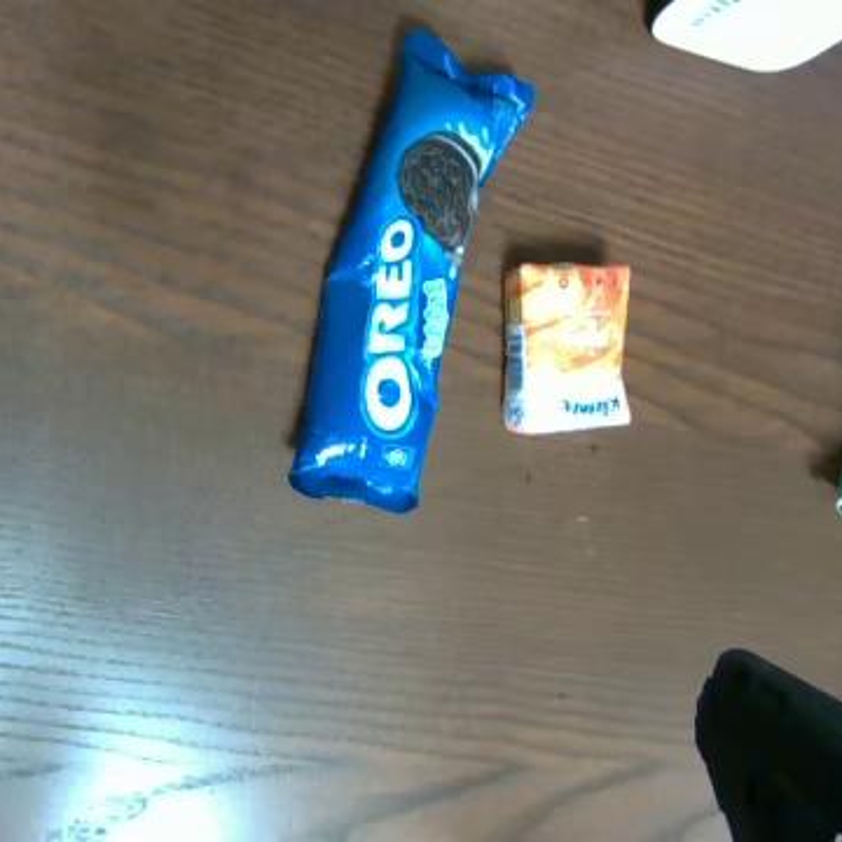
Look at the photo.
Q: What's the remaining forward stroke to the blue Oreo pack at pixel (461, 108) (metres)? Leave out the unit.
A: 0.266
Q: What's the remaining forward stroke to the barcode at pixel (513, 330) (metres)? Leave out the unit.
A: 0.251
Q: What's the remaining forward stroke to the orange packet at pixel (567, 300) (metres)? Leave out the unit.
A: 0.250
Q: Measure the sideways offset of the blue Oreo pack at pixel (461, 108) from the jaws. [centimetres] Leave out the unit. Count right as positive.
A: 5.2
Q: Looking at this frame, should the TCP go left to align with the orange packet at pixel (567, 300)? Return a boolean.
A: False
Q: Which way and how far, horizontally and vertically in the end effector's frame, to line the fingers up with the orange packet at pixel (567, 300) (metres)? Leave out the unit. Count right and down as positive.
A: (0.101, 0.025)
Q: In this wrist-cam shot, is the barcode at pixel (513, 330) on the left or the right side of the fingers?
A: right
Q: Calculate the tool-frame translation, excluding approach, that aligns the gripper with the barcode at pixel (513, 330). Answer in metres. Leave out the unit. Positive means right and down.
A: (0.079, 0.040)
